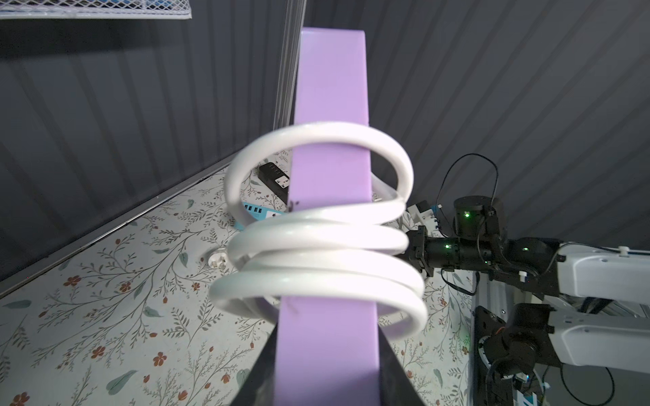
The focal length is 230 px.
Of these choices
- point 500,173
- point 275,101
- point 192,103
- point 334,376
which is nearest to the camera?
point 334,376

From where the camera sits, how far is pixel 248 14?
50.3 cm

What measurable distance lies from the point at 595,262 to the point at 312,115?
40.5 centimetres

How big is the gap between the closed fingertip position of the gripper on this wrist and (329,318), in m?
0.030

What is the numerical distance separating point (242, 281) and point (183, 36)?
514mm

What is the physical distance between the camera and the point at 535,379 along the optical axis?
460 mm

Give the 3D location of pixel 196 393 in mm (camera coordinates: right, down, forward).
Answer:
(-182, 254, 323)

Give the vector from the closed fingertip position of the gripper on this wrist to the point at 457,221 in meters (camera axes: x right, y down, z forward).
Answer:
(0.230, -0.020, 0.301)

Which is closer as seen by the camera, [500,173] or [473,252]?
[473,252]

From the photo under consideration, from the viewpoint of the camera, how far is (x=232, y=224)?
0.513 meters

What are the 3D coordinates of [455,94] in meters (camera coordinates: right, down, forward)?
(0.305, -0.235, 0.530)

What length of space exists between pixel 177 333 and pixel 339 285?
41.5 centimetres

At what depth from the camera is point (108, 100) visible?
1.196ft

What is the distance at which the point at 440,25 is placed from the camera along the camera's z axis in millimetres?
484

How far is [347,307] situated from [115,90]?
49.5cm

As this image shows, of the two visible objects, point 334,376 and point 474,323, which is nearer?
point 334,376

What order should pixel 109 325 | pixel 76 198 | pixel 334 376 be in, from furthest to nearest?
pixel 76 198 > pixel 109 325 > pixel 334 376

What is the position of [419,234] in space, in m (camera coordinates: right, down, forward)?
(0.187, 0.059, 0.451)

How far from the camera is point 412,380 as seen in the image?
0.406 metres

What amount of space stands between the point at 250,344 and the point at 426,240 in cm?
36.4

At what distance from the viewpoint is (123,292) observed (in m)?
0.377

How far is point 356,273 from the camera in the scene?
2.78 inches

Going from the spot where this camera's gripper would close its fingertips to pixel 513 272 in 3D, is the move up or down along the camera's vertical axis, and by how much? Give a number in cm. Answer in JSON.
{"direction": "down", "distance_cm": 5.0}

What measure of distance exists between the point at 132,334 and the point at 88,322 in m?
0.064

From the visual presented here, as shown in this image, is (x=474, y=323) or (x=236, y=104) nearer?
(x=474, y=323)

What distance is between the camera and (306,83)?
0.097 m

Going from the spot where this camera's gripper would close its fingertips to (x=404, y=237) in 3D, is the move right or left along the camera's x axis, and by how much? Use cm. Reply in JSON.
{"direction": "right", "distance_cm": 2.8}
